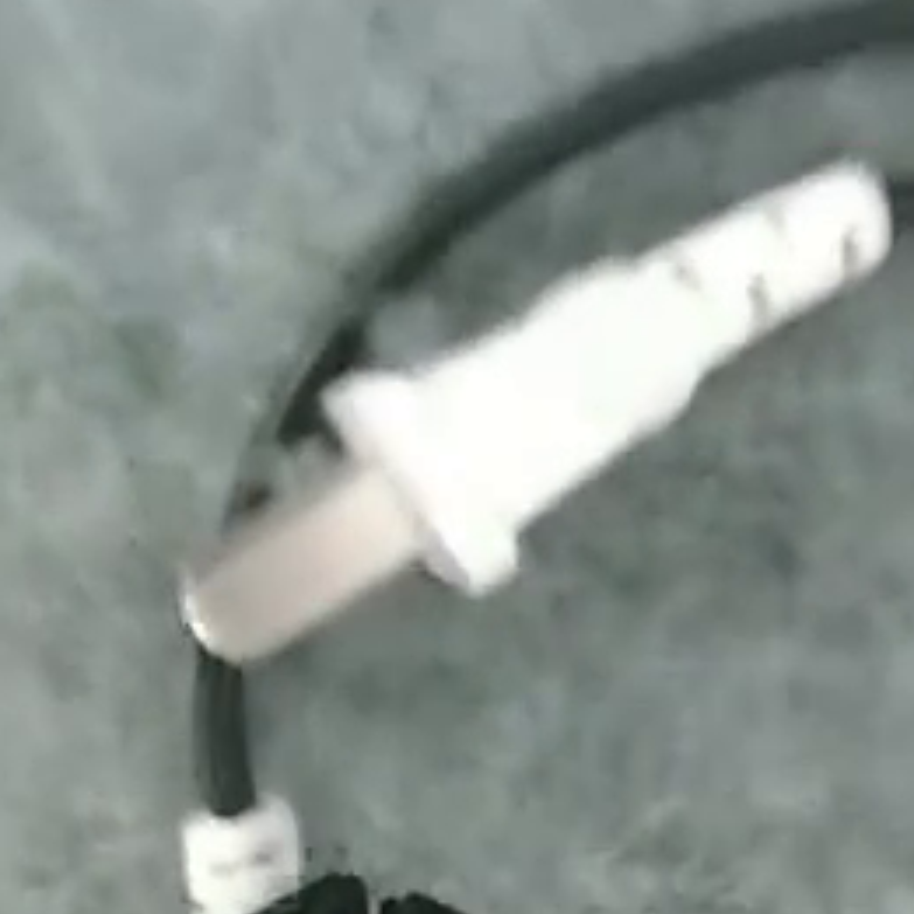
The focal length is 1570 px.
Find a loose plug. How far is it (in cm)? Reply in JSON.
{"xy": [572, 365], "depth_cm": 10.6}
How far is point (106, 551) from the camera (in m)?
0.122
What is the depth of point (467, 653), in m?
0.127
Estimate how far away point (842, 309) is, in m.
0.117
